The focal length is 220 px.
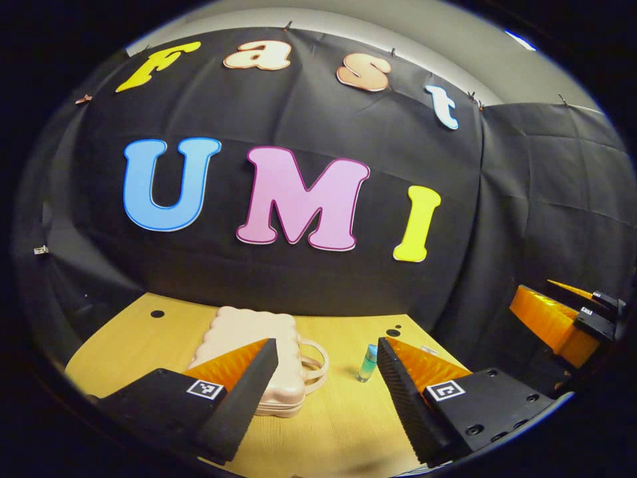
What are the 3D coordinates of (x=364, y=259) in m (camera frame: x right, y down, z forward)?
(0.160, 0.080, 0.723)

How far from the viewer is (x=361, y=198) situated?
2.187 ft

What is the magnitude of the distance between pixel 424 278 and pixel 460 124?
91.6 centimetres

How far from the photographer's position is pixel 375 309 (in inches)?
31.44

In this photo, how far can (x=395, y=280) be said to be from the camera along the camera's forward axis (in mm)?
785

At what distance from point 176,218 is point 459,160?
1.16m

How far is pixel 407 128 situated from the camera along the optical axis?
0.67 meters

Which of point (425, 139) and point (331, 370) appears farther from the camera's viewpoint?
point (425, 139)

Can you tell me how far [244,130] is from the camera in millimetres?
527

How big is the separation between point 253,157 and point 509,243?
1088 millimetres

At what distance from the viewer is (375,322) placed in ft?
2.43

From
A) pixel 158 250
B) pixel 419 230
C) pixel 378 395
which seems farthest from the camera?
pixel 419 230

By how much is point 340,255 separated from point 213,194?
0.46 meters

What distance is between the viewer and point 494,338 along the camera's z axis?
61.0 centimetres

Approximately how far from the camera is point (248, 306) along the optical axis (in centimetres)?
66.1

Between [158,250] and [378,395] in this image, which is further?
[158,250]

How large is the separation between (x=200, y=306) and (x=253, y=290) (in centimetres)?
24.9

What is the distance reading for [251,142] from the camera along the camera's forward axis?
1.778 ft

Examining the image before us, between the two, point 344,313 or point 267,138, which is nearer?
point 267,138

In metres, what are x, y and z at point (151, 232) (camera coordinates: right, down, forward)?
(-0.528, -0.026, 0.519)

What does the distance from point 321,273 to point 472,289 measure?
2.351ft

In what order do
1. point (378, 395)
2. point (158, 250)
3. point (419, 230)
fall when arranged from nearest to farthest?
point (378, 395), point (158, 250), point (419, 230)

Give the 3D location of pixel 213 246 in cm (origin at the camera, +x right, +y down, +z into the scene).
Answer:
(-32.1, 2.5, 59.2)
